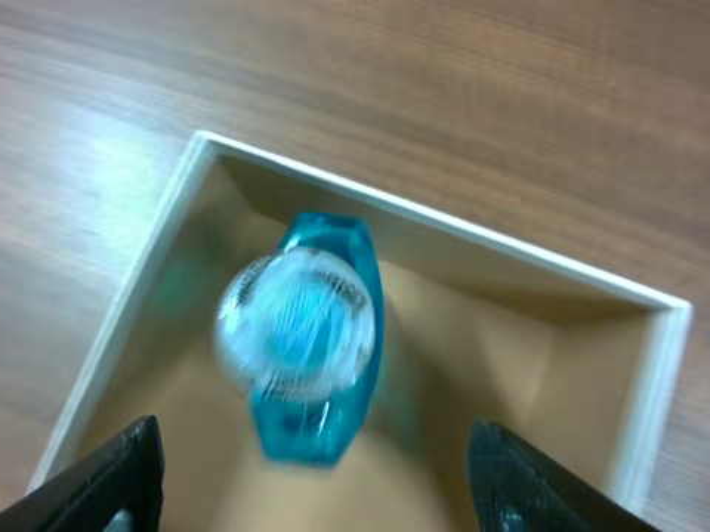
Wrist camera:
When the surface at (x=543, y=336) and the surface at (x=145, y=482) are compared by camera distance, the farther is the surface at (x=543, y=336).
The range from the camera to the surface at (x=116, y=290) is 27.2 cm.
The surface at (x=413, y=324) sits 26.9 cm from the camera.
